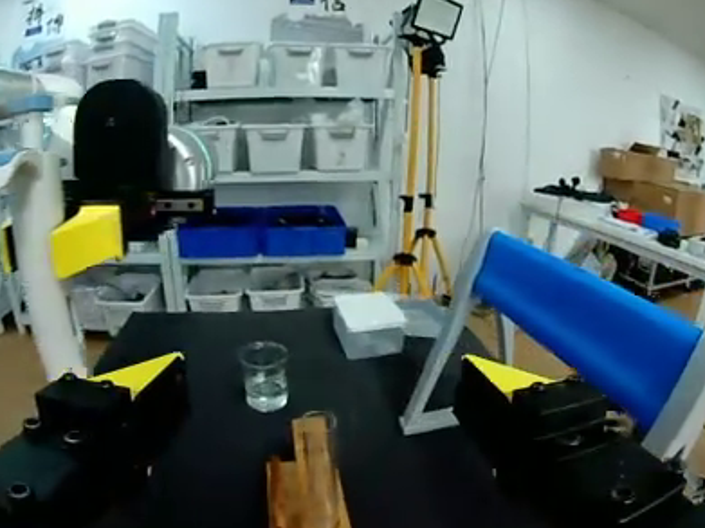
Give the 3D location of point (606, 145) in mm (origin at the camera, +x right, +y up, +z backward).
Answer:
(2352, 1008, -2789)

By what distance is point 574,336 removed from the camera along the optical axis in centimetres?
25.1

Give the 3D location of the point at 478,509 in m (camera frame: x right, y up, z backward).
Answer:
(0.139, -0.266, -0.331)

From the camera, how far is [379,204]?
7.718ft

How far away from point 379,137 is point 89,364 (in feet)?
6.92

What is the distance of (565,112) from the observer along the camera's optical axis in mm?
2601

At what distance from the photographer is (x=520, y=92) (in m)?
2.47

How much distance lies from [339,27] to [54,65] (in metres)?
1.74

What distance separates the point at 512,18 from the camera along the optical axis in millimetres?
2280

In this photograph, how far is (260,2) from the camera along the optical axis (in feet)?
6.33

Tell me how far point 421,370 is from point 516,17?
288.9 centimetres

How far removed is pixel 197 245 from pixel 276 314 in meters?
1.17

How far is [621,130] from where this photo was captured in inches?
109.66

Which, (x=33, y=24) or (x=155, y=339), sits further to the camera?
(x=33, y=24)

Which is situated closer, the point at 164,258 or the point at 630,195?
the point at 164,258

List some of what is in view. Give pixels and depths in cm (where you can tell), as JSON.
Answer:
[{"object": "white box", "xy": [370, 321], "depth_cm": 62.7}, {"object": "beaker", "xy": [265, 373]}, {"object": "glass test tube", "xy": [314, 464]}]

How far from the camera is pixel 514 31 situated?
2.31 m
